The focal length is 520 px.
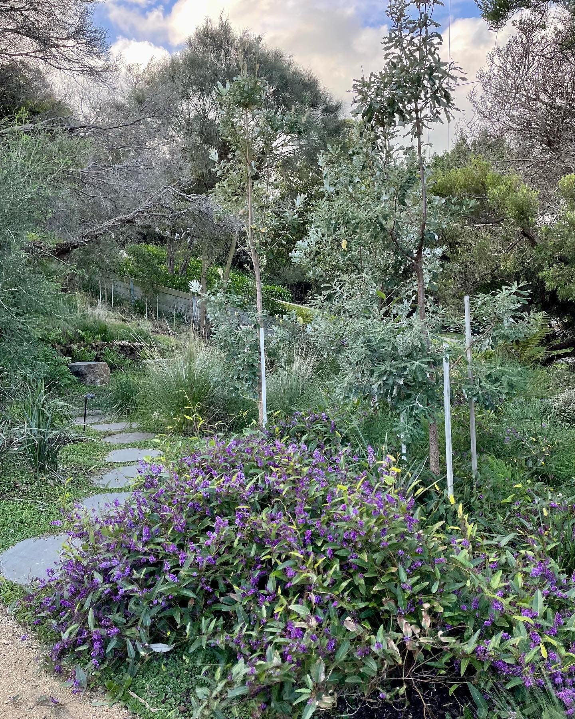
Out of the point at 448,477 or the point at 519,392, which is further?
the point at 519,392

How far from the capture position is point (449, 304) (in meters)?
7.50

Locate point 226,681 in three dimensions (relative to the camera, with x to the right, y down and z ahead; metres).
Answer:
(-0.18, 0.97, 1.56)

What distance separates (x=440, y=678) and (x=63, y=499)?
183 cm

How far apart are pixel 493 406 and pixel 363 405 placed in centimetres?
89

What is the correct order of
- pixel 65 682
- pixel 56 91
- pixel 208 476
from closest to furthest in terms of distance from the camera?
pixel 65 682
pixel 208 476
pixel 56 91

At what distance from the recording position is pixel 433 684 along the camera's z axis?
5.36 feet

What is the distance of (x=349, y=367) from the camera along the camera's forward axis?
275 centimetres

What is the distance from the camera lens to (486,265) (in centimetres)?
743

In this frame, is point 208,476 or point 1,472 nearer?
point 208,476

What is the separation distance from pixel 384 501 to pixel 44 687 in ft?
4.25

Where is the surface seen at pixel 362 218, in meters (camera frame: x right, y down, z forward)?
(0.38, -0.71, 2.62)

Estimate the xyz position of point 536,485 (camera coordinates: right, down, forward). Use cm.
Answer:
(126, 63, 261)

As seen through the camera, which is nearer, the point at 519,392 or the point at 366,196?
the point at 366,196

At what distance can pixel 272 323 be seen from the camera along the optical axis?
4.02m

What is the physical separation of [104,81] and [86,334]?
525 centimetres

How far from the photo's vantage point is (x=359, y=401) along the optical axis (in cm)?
350

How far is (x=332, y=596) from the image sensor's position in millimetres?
1705

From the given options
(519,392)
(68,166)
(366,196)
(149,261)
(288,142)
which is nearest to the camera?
(366,196)

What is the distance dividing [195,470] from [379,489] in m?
0.83

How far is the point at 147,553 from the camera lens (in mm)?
2004

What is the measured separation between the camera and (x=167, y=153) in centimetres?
1255

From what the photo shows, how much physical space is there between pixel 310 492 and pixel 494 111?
22.1 feet
